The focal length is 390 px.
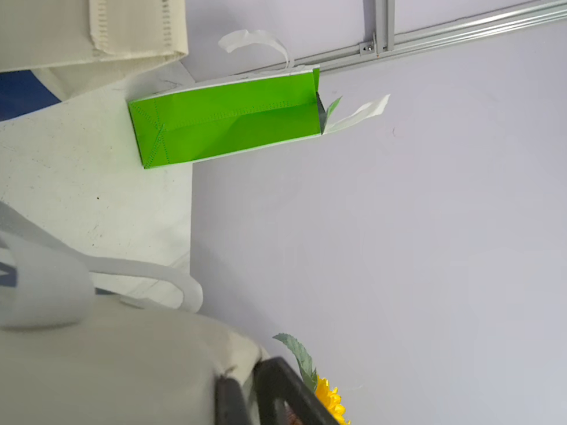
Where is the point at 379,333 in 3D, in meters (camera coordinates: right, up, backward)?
(0.150, -0.187, -0.705)

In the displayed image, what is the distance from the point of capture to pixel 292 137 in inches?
20.76

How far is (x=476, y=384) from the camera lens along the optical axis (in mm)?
665

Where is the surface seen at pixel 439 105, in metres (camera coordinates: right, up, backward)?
(0.276, 0.187, -0.761)

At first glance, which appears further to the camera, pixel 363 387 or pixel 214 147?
pixel 363 387

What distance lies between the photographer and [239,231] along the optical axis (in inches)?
31.26

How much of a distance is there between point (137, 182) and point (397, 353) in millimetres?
492

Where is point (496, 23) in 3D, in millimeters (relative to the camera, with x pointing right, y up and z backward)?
(368, 318, -747)

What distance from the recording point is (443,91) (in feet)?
2.51

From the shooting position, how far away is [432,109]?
30.01 inches

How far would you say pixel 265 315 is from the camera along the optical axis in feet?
2.46

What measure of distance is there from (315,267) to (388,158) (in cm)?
23.1

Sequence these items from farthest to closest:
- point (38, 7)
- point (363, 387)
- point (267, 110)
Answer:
point (363, 387) > point (267, 110) > point (38, 7)

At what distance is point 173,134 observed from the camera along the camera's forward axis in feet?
1.81

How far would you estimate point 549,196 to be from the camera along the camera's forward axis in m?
0.70

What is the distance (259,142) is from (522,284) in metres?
0.46

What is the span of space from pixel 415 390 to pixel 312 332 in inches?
6.83

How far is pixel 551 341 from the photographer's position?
65.8cm

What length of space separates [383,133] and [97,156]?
0.53 m

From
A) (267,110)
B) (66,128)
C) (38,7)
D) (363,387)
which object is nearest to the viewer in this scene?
(38,7)

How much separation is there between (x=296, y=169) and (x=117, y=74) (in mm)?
656

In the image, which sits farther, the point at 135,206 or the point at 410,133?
the point at 410,133

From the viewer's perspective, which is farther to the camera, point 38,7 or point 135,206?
point 135,206
